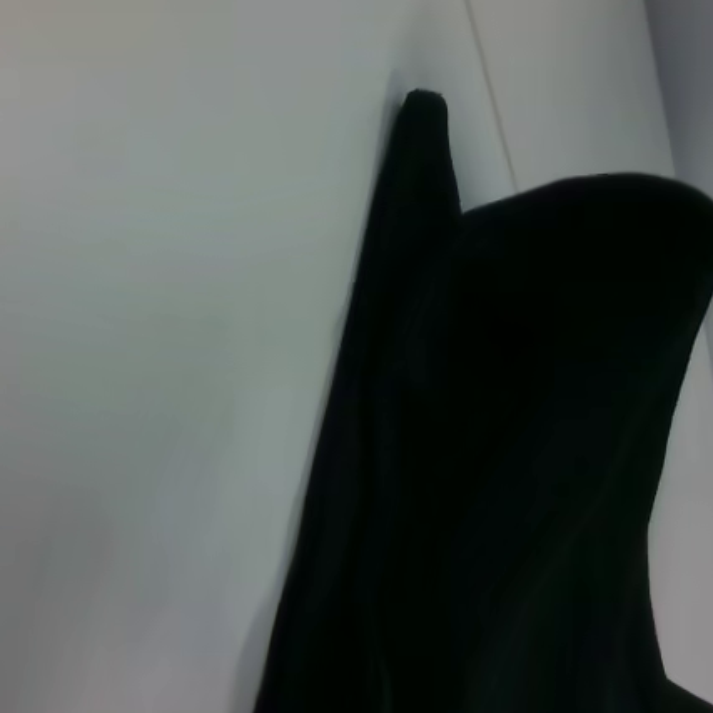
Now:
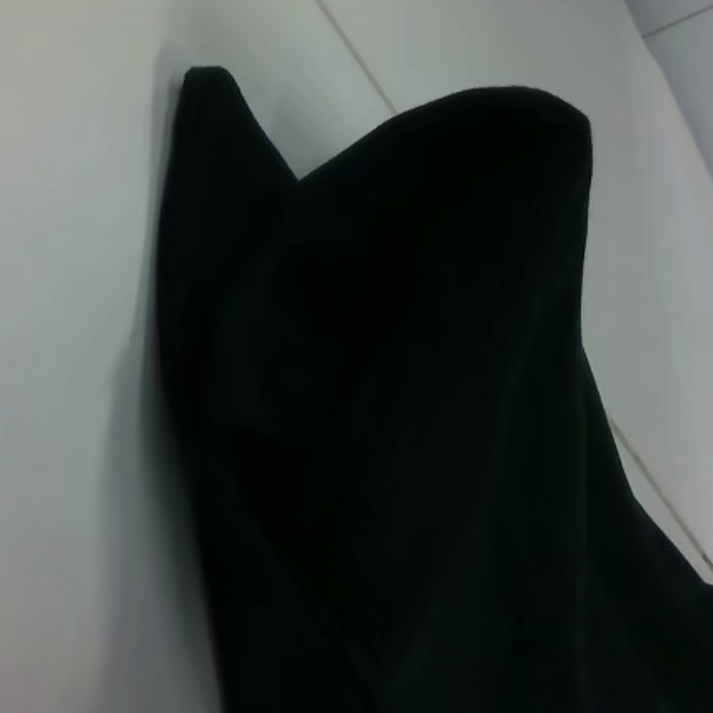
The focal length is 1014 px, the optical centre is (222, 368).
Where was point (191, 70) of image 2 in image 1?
[414, 92]
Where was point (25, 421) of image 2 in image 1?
[286, 309]
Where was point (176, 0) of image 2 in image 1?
[410, 34]
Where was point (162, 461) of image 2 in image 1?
[351, 385]
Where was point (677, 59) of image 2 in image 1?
hidden
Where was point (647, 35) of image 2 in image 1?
hidden
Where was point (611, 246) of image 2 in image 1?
hidden
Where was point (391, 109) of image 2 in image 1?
[517, 185]
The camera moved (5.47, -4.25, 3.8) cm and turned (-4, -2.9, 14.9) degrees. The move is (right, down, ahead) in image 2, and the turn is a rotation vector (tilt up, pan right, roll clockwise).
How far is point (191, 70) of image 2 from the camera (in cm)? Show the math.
Same point in image 1: (414, 92)
Lens distortion: small
Corrected for the turn = (414, 92) rotated by (4, 2.9, -14.9) degrees = (383, -36)
Parallax in x = 383 − 191 = 192 px
Pixels from centre = 383 − 222 = 161 px
Depth = (focal length × move right − pixels from centre × move ahead) ÷ parallax = (1014 × 5.47 − 161 × 3.8) ÷ 192 = (5546.58 − 611.8) ÷ 192 = 4934.78 ÷ 192 = 25.7 cm
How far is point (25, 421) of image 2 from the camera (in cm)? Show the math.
Same point in image 1: (286, 309)
Lens distortion: small
Corrected for the turn = (286, 309) rotated by (4, 2.9, -14.9) degrees = (311, 217)
Parallax in x = 311 − 25 = 286 px
Pixels from centre = 311 − 222 = 89 px
Depth = (focal length × move right − pixels from centre × move ahead) ÷ parallax = (1014 × 5.47 − 89 × 3.8) ÷ 286 = (5546.58 − 338.2) ÷ 286 = 5208.38 ÷ 286 = 18.2 cm
